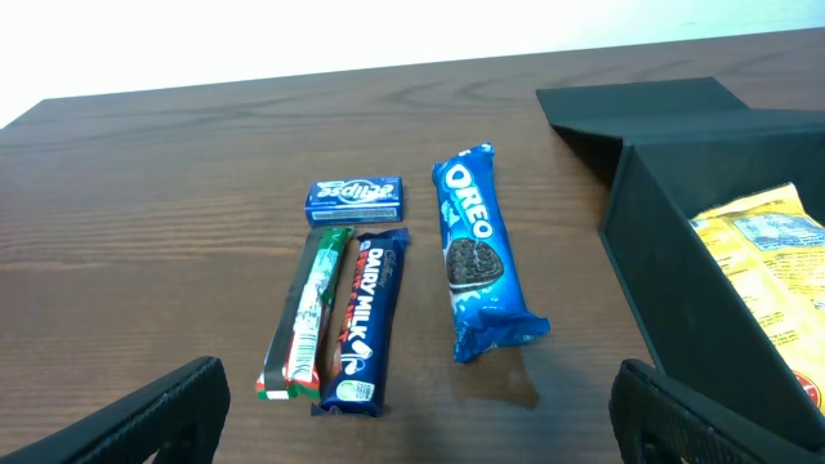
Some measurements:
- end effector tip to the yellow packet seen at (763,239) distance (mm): 253
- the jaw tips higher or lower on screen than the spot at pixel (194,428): higher
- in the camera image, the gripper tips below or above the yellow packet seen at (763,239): below
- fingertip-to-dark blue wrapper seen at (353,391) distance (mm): 142
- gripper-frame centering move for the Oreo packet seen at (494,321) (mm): right 43, down 72
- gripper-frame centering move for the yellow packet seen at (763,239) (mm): right 203, down 37
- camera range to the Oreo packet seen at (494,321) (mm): 229
